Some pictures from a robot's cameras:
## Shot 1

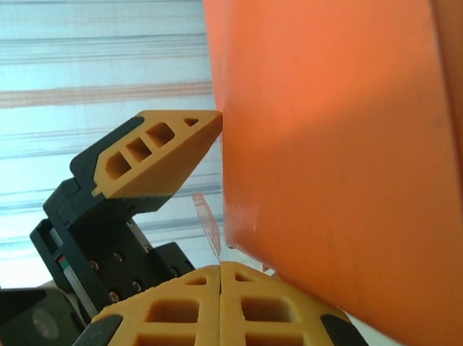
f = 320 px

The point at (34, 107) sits twenty-five inches from the camera.
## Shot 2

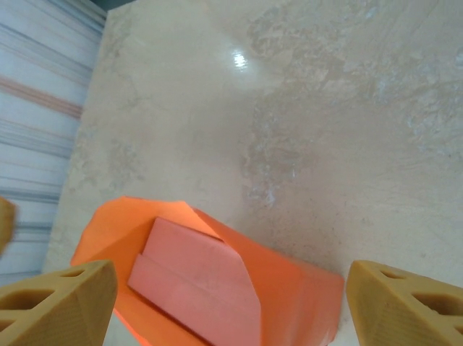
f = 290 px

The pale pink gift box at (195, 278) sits nine inches from the camera.
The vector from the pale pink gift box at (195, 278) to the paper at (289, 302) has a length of three inches.
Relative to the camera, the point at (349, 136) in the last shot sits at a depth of thirteen inches.
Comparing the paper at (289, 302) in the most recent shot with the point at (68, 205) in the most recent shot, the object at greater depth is the point at (68, 205) in the most recent shot.
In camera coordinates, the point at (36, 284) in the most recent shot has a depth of three inches.
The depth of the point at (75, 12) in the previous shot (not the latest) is twenty-five inches.
